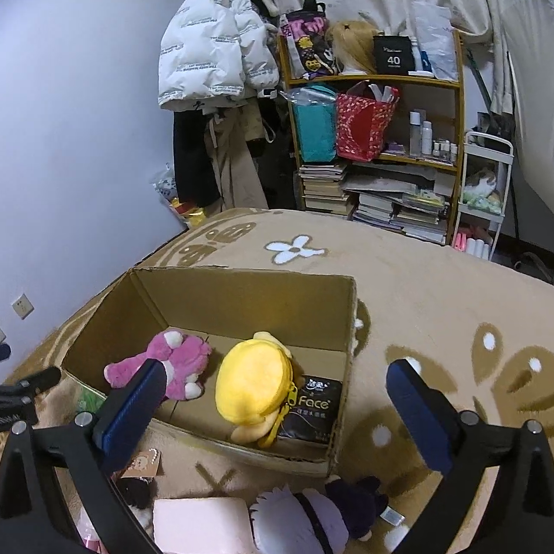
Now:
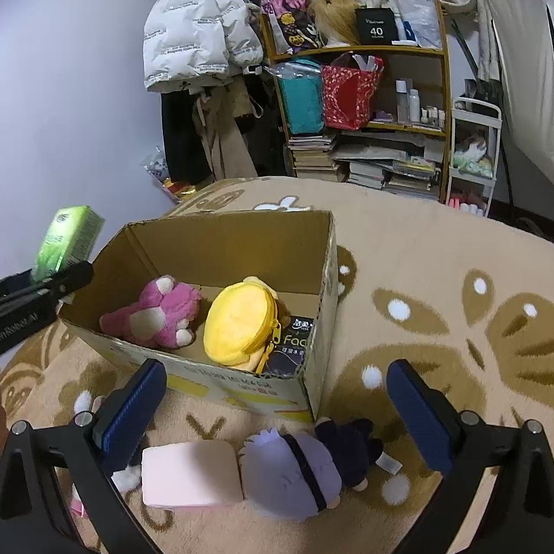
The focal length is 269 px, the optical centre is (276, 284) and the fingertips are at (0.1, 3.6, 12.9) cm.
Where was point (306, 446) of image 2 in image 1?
[318, 505]
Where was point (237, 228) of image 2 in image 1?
[252, 286]
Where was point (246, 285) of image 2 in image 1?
[260, 344]
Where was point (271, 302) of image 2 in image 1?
[286, 363]
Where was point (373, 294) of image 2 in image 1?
[386, 351]
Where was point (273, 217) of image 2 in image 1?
[291, 279]
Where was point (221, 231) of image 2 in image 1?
[235, 287]
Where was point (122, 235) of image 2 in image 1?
[127, 279]
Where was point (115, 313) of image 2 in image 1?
[120, 364]
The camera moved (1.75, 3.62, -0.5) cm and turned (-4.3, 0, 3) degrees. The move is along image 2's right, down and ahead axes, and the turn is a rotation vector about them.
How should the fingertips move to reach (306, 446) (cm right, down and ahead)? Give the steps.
Match in image 1: (318, 505)
Lens distortion: too large to triangulate
Estimated depth ≈ 15.9 cm
Right of the camera ≈ 2.0 cm
Down from the camera ≈ 11.1 cm
From the fingertips = (right, down, depth) - fingertips = (2.0, 11.1, 15.9) - (0.1, 3.6, 12.9) = (1.9, 7.5, 3.0) cm
Would the fingertips close on that exact spot? no
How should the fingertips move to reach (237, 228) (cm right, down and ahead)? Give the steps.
Match in image 1: (252, 286)
Lens distortion: small
Without the rotation = (252, 286) rotated by (4.3, 0, -3) degrees = (252, 267)
Shift in y = 267 - 228 = 39 px
Pixels from centre = 267 - 284 = -17 px
Depth = (focal length · move down - pixels from centre · move ahead) / shift = (269 · 3.62 - (-17) · (-0.5)) / 39 = (973.78 - 8.5) / 39 = 965.28 / 39 = 24.8 cm
Right of the camera ≈ -3.7 cm
Down from the camera ≈ -5.3 cm
From the fingertips = (right, down, depth) - fingertips = (-3.7, -5.3, 24.8) - (0.1, 3.6, 12.9) = (-3.8, -8.9, 11.9) cm
Would the fingertips close on that exact spot? no
